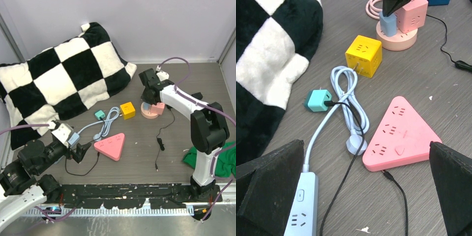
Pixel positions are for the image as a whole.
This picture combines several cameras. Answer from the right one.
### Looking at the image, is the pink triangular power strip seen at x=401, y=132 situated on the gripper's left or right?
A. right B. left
A.

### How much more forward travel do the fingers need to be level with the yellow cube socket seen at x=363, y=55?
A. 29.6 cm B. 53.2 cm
A.

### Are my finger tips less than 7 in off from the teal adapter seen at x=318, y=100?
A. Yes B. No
B.

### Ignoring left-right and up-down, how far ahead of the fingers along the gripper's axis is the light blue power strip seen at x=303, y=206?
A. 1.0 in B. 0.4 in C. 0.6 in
A.

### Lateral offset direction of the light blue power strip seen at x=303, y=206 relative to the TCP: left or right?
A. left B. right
A.

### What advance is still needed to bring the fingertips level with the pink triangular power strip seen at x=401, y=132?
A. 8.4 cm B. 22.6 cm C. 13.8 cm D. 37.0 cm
C.

